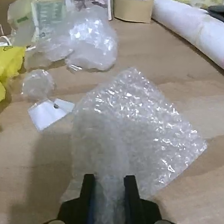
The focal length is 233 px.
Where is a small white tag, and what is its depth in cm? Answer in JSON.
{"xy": [50, 111], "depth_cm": 23.1}
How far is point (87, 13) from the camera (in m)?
0.27
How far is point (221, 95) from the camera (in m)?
0.26
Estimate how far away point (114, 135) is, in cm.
14.8
